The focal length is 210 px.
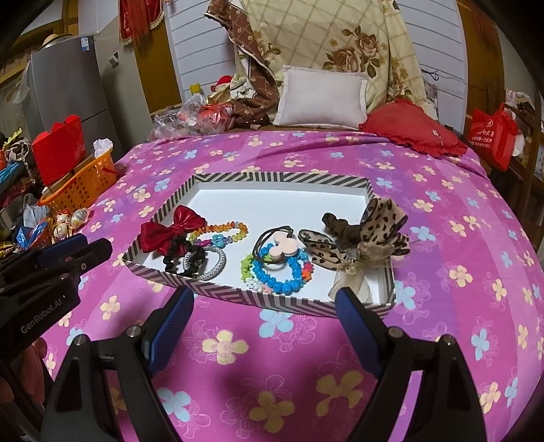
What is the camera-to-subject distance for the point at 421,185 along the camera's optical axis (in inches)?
13.15

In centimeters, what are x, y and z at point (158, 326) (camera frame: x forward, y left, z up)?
(7.0, 4.2, -3.8)

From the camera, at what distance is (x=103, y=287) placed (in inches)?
9.83

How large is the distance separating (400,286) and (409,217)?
0.139 metres

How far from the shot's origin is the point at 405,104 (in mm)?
571

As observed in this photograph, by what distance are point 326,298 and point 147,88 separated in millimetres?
1664

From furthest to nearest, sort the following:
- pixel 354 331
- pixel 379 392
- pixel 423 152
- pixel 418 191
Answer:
pixel 423 152 > pixel 418 191 > pixel 354 331 > pixel 379 392

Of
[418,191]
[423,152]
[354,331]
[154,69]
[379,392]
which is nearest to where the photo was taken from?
[379,392]

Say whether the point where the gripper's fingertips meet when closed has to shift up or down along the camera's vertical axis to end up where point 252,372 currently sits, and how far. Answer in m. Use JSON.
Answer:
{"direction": "down", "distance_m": 0.091}

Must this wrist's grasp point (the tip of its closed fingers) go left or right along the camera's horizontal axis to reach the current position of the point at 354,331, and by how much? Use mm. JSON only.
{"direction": "right", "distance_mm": 40}

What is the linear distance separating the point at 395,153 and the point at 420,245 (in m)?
0.354

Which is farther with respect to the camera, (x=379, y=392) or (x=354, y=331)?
(x=354, y=331)

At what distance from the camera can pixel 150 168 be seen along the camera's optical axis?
590 mm

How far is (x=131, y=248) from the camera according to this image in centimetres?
25.5

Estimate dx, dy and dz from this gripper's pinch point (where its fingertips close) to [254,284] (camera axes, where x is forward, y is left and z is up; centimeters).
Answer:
(9.1, 1.0, -2.0)

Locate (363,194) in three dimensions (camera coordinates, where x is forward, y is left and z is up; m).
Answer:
(0.319, -0.172, 0.064)

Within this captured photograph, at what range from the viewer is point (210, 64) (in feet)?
2.966

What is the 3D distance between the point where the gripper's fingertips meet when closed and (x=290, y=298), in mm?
53

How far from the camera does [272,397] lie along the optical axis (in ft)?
0.455

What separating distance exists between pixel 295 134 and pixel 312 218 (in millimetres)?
403

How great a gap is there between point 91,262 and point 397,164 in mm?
575

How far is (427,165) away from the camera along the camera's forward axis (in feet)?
1.288

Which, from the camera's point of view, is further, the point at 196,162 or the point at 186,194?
the point at 196,162

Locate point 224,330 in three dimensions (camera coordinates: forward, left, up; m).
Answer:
(0.194, 0.039, -0.100)

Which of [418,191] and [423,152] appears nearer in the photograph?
[418,191]

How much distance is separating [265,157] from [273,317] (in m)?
0.387

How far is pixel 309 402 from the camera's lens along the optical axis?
0.130m
